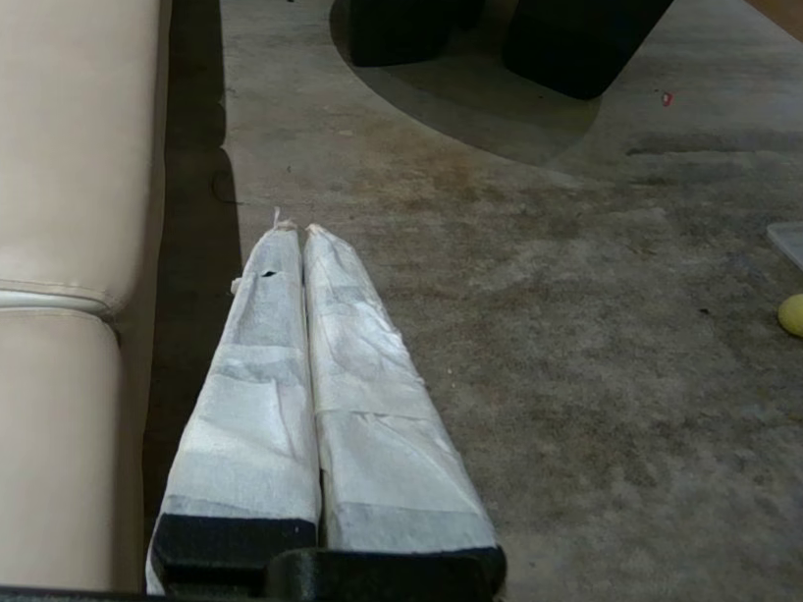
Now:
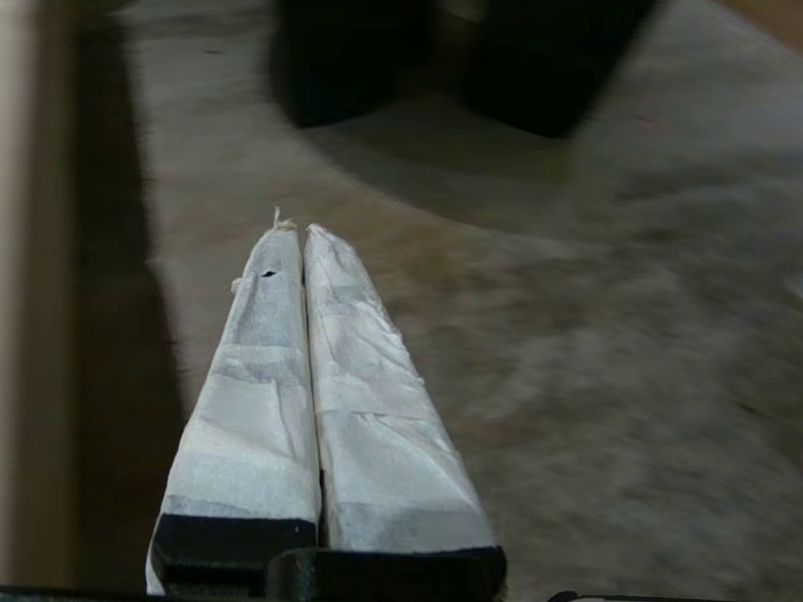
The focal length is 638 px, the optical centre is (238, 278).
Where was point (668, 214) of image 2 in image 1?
[669, 167]
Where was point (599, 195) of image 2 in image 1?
[611, 146]
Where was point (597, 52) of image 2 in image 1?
[624, 20]
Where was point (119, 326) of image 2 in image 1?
[190, 189]
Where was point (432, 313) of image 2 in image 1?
[450, 212]
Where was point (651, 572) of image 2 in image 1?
[596, 405]
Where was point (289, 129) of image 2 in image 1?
[347, 65]
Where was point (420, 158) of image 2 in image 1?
[459, 101]
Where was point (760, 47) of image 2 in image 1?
[789, 50]
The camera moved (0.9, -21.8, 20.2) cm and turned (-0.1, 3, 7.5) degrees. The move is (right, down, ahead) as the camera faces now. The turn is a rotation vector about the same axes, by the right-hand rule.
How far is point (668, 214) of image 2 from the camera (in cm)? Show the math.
In image 1: (669, 167)
Lens distortion: small
Corrected for the turn = (669, 167) rotated by (0.1, -3, -7.5) degrees = (605, 118)
Shift in y = 118 − 214 = -96 px
Pixels from centre = 118 − 278 = -160 px
Depth = (focal length × move down − pixels from centre × move ahead) / shift = (638 × (-21.8) − (-160) × 20.2) / (-96) = (-13908.4 − (-3232)) / (-96) = -10676.4 / (-96) = 111.2 cm
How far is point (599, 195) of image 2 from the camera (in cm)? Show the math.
In image 1: (611, 146)
Lens distortion: small
Corrected for the turn = (611, 146) rotated by (0.1, -3, -7.5) degrees = (548, 104)
Shift in y = 104 − 195 = -91 px
Pixels from centre = 104 − 278 = -174 px
Depth = (focal length × move down − pixels from centre × move ahead) / shift = (638 × (-21.8) − (-174) × 20.2) / (-91) = (-13908.4 − (-3514.8)) / (-91) = -10393.6 / (-91) = 114.2 cm
